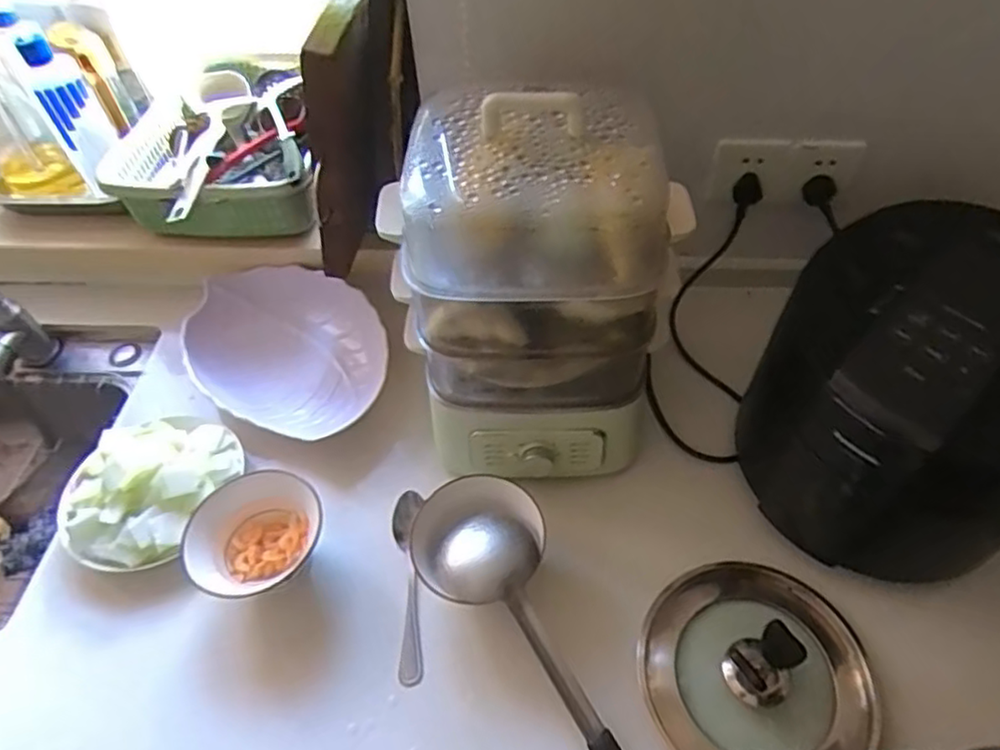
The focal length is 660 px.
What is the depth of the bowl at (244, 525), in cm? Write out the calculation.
Opposite edges: (183, 534), (320, 534)
Actual size ≈ 13.1 cm
Apparent size = 320 − 183 = 137 px
Depth = focal length × actual size ÷ apparent size = 660 × 13.1 ÷ 137 = 63.1 cm
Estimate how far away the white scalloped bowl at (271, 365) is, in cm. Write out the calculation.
Opposite edges: (182, 353), (388, 353)
Actual size ≈ 24.2 cm
Apparent size = 388 − 182 = 206 px
Depth = focal length × actual size ÷ apparent size = 660 × 24.2 ÷ 206 = 77.5 cm
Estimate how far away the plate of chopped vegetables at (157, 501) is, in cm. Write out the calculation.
Opposite edges: (73, 474), (243, 473)
Actual size ≈ 17.3 cm
Apparent size = √((243 − 73)² + (474 − 473)²) = 170 px
Depth = focal length × actual size ÷ apparent size = 660 × 17.3 ÷ 170 = 67.2 cm
